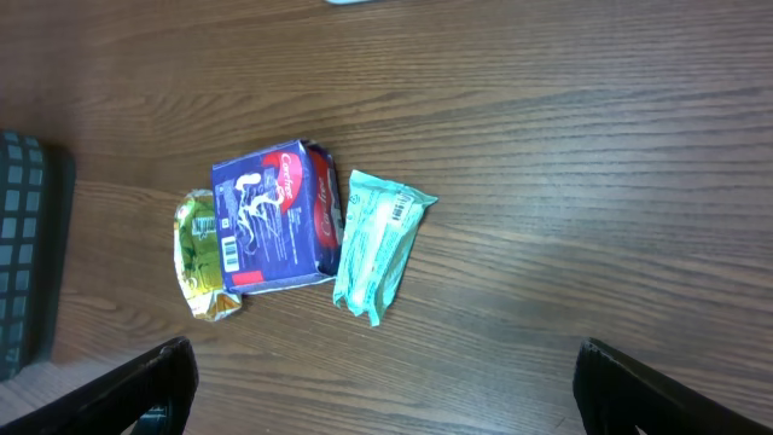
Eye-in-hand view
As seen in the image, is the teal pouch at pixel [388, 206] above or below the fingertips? above
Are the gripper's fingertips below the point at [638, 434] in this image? no
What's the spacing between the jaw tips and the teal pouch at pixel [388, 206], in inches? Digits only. 10.2
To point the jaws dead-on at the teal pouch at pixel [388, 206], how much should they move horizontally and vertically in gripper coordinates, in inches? right: 0.1 / down: 2.6
